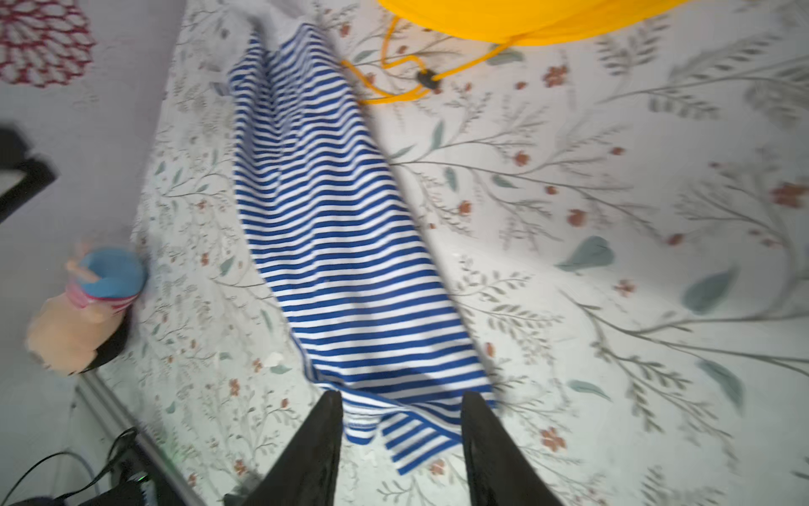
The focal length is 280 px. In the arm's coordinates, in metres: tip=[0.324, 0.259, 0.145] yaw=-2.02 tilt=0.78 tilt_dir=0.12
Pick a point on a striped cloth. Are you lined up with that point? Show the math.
Striped cloth: at (341, 255)
Going straight down, the gripper lands at: (482, 345)
Offset right in the picture ≈ -0.117 m
Offset up in the picture ≈ 0.068 m
Picture right, in the arm's axes = (cos(yaw), sin(yaw)) = (cos(-2.02), sin(-2.02)) = (-0.434, -0.901)
Picture up, in the arm's axes = (-sin(yaw), cos(yaw)) = (0.901, -0.434)
Move = offset right × picture right + offset up × picture up = -0.117 × (-0.434, -0.901) + 0.068 × (0.901, -0.434) = (0.112, 0.076) m
Goal = tip + move = (0.324, 0.259) + (0.112, 0.076) = (0.436, 0.335) m
Length of the move = √(0.112² + 0.076²) = 0.135 m
Lined up (within 0.02 m)? 0.135 ≥ 0.02, so no
